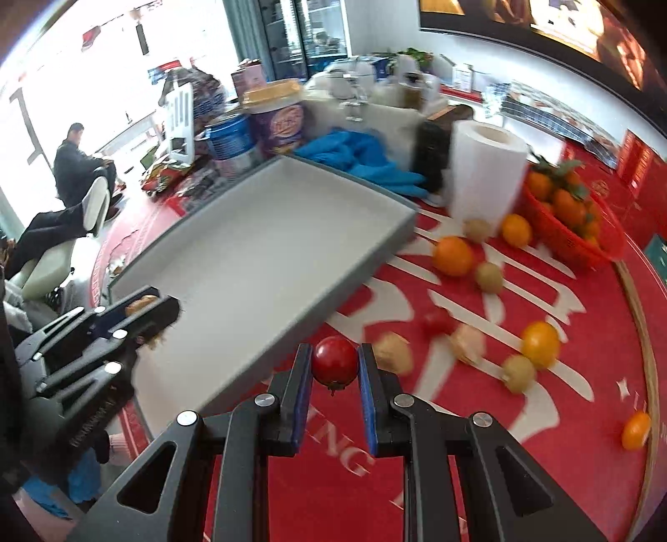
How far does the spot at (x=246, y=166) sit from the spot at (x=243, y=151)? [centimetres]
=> 2.0 cm.
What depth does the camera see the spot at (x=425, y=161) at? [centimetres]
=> 24.9 cm.
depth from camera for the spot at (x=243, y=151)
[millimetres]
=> 272 mm.
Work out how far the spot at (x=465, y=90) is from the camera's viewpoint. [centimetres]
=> 110.9 cm.
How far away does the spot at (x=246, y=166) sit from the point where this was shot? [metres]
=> 0.287 m.
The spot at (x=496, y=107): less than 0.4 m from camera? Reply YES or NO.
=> NO.
